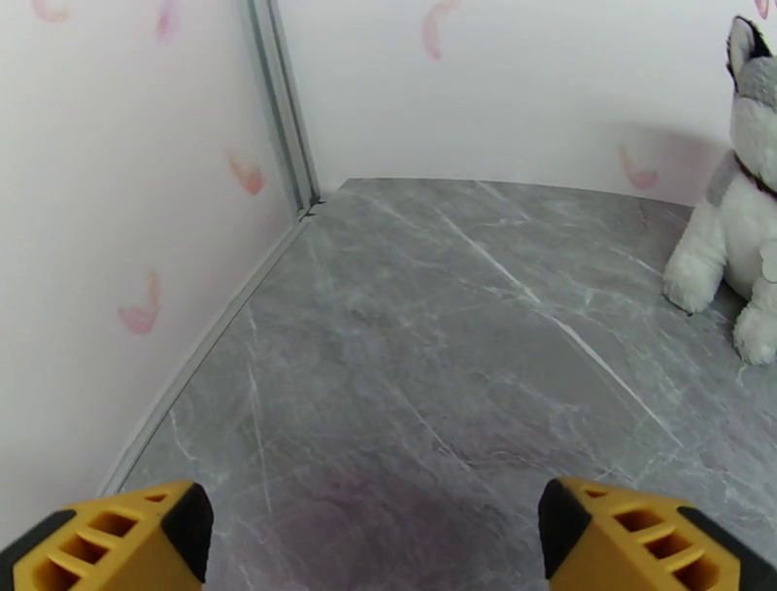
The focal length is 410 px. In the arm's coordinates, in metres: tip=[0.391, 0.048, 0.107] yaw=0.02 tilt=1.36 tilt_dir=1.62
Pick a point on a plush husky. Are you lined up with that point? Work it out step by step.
Plush husky: at (697, 261)
Where the gripper would land if it went straight down: (412, 579)
Error right in the picture ≈ 0.233 m
Error up in the picture ≈ 0.156 m
Picture right, in the arm's axes = (cos(yaw), sin(yaw)) = (cos(0.02), sin(0.02)) = (1.000, 0.020)
Picture up, in the arm's axes = (-sin(yaw), cos(yaw)) = (-0.020, 1.000)
Move = error right × picture right + error up × picture up = 0.233 × (1.000, 0.020) + 0.156 × (-0.020, 1.000) = (0.230, 0.161) m
New position = tip + move = (0.391, 0.048) + (0.230, 0.161) = (0.621, 0.209) m
Length of the move = √(0.230² + 0.161²) = 0.281 m
Lined up (within 0.02 m)? 0.281 ≥ 0.02, so no
